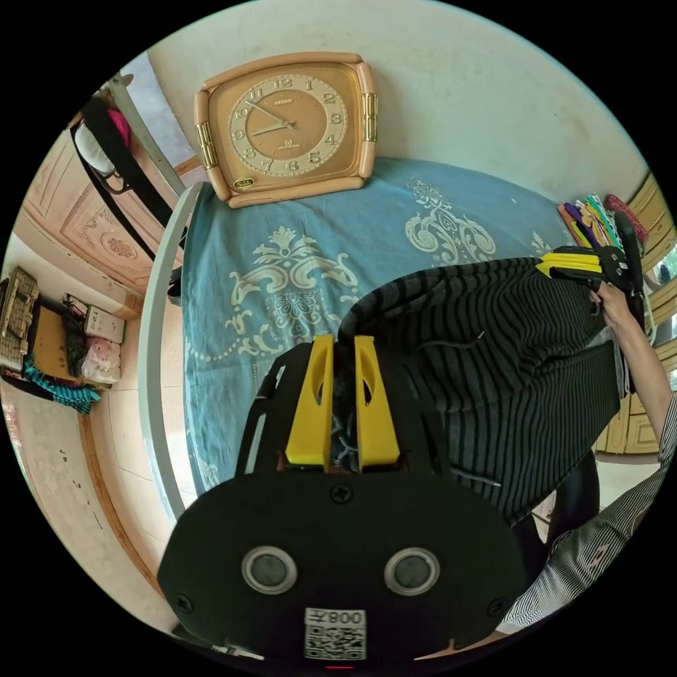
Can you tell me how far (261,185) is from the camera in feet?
1.471

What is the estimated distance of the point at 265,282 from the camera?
1.402ft

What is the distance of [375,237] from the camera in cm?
45.4

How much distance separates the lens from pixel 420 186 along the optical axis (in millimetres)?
502

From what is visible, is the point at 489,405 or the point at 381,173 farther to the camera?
the point at 381,173

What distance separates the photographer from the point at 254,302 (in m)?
0.417

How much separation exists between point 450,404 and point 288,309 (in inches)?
14.94

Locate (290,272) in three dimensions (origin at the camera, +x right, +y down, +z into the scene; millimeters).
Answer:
(-114, -166, 432)

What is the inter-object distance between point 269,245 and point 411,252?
0.358 m

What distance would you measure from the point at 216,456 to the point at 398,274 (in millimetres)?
586

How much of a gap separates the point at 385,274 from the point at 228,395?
1.434ft

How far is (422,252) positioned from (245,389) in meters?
0.527

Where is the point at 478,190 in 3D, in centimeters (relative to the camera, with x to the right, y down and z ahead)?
(53.6, -59.9, 51.0)

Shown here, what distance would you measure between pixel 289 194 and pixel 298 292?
333mm

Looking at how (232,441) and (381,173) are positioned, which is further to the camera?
(381,173)

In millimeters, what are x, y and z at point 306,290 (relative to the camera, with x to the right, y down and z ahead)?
(-75, -120, 423)

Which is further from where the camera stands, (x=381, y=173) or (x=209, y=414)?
(x=381, y=173)

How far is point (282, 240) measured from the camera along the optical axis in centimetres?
45.3

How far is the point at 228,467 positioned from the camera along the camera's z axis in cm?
34.2

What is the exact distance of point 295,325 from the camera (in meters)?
0.405

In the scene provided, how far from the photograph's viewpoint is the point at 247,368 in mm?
388
